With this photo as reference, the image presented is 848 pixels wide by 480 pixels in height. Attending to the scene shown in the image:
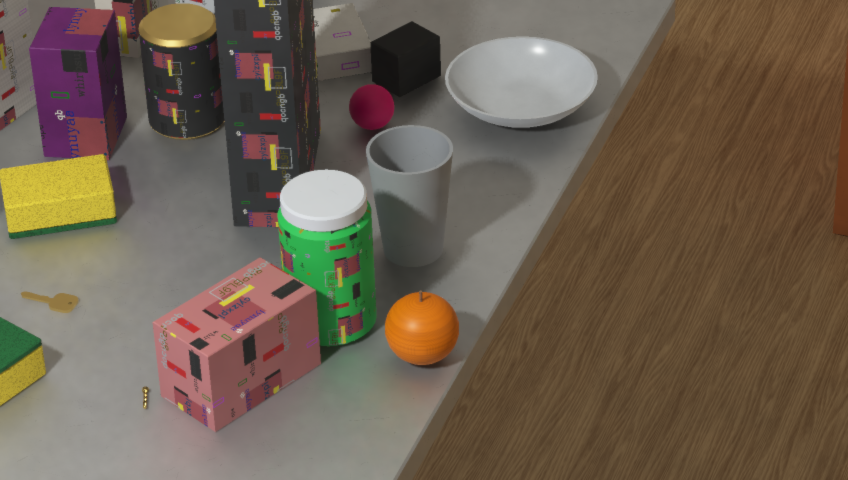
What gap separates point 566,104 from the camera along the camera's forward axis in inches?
98.17

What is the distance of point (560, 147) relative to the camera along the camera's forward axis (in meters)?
2.447

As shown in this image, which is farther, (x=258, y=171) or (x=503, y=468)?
(x=503, y=468)

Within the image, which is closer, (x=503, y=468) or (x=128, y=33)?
(x=128, y=33)

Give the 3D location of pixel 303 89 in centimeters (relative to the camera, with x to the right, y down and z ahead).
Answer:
(-10.7, -13.4, 233.9)

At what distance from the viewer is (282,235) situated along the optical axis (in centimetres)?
216.7

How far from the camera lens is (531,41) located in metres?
2.542

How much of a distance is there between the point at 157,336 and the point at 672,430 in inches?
42.78

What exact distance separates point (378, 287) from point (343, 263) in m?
0.124

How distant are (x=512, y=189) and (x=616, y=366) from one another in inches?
32.32

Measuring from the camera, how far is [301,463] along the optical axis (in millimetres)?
2097

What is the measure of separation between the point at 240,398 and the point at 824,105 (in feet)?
5.486

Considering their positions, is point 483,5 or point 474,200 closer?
point 474,200

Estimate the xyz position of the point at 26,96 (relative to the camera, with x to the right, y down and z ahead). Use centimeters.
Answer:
(-38.0, -13.7, 251.3)

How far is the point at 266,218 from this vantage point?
7.716 feet

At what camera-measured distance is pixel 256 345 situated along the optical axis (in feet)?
6.967

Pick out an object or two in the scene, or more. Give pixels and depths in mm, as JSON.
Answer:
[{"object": "can", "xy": [181, 71], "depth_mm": 2425}, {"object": "ball", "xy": [371, 107], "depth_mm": 2451}]

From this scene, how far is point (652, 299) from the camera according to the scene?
328.1 centimetres
